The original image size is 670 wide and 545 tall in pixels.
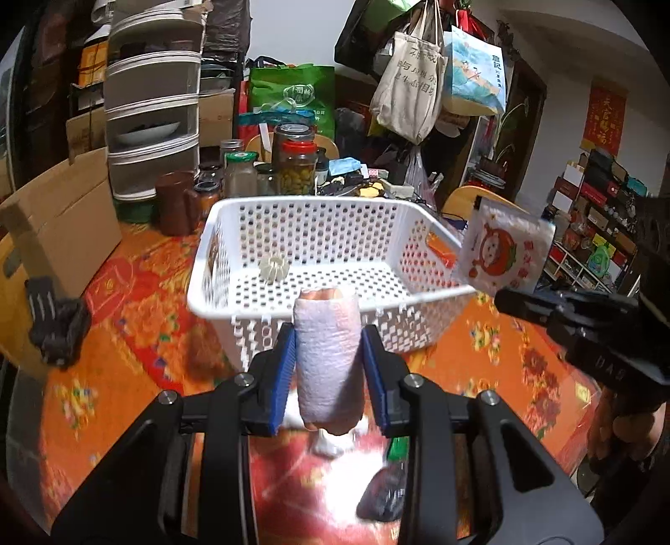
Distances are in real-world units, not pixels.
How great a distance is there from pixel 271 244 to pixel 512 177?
10.496ft

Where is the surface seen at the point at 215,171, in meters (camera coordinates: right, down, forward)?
(-0.251, -0.206, 0.511)

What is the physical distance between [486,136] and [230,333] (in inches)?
99.37

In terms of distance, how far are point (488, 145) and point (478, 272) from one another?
7.842 feet

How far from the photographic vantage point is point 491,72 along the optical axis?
0.59 meters

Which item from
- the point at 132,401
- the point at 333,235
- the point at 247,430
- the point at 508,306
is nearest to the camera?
the point at 247,430

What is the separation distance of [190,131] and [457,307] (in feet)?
2.01

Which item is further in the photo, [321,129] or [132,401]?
[321,129]

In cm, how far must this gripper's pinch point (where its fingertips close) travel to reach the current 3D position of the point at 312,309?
2.4

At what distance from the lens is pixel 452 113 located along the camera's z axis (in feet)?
2.51

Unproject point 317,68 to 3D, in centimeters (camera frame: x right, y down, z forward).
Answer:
(-4.5, -81.4, 85.1)

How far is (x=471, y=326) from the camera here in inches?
14.23

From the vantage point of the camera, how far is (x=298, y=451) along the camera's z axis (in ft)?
0.66

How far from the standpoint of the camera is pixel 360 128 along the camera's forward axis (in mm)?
1106

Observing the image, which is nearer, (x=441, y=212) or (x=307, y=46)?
(x=441, y=212)

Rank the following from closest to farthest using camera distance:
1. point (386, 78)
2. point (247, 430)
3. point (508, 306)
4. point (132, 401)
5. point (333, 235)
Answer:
point (247, 430) → point (508, 306) → point (132, 401) → point (333, 235) → point (386, 78)

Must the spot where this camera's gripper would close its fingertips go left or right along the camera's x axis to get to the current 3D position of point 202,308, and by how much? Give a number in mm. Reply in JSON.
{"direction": "left", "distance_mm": 92}

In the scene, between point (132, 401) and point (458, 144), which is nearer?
point (132, 401)

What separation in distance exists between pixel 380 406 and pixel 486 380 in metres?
0.31

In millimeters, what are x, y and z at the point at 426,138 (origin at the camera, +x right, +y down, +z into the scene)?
(431, -550, 975)

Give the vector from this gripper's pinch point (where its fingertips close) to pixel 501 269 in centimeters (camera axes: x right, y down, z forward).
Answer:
(11.9, -3.1, 1.8)

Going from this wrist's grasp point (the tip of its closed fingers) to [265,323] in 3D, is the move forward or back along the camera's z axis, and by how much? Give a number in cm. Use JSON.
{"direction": "forward", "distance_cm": 5.9}

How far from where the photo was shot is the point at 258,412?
0.219 feet

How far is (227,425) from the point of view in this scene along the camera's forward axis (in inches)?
2.20

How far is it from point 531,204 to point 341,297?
3.43m

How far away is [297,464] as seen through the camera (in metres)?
0.19

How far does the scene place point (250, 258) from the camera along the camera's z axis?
1.234 feet
